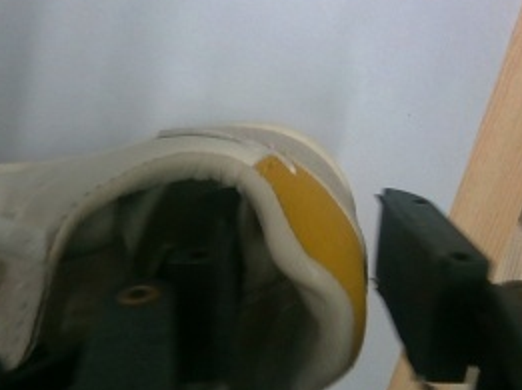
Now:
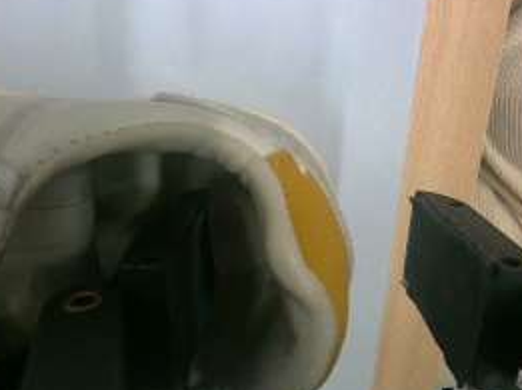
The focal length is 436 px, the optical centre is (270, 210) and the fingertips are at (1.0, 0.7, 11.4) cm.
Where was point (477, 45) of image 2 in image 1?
out of view
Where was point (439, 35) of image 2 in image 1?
[520, 43]
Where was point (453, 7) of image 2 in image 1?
out of view
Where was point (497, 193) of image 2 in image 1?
out of view
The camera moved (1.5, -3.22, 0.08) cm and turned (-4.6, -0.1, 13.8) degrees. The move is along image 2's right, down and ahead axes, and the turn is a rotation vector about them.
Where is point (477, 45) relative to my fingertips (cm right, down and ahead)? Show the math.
Same point in image 1: out of view, so can't triangulate
Depth ≈ 15.2 cm
Right of the camera = (x − centre x) × depth ÷ focal length = (477 − 270) × 15.2 ÷ 436 = 7.2 cm
Down from the camera = (y − centre y) × depth ÷ focal length = (45 − 210) × 15.2 ÷ 436 = -5.8 cm
From the fingertips = (right, down, depth) − fingertips = (7.2, -5.8, 15.2) − (1.0, 0.7, 11.4) = (6.2, -6.5, 3.8) cm
Between the fingers? no
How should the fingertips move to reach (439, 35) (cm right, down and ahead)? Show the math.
Same point in image 1: (520, 43)
Lens distortion: small
Corrected for the turn = (520, 43) rotated by (4.6, 0.1, -13.8) degrees = (478, -57)
Shift in y = -57 − 35 = -92 px
Pixels from centre = -57 − 210 = -267 px
Depth = (focal length × move down − pixels from centre × move ahead) ÷ shift = (436 × (-3.22) − (-267) × 0.08) ÷ (-92) = (-1403.92 − (-21.36)) ÷ (-92) = -1382.56 ÷ (-92) = 15.0 cm
Right of the camera = (x − centre x) × depth ÷ focal length = (439 − 270) × 15.0 ÷ 436 = 5.8 cm
Down from the camera = (y − centre y) × depth ÷ focal length = (35 − 210) × 15.0 ÷ 436 = -6.0 cm
From the fingertips = (right, down, depth) − fingertips = (5.8, -6.0, 15.0) − (1.0, 0.7, 11.4) = (4.8, -6.7, 3.6) cm
Between the fingers? no
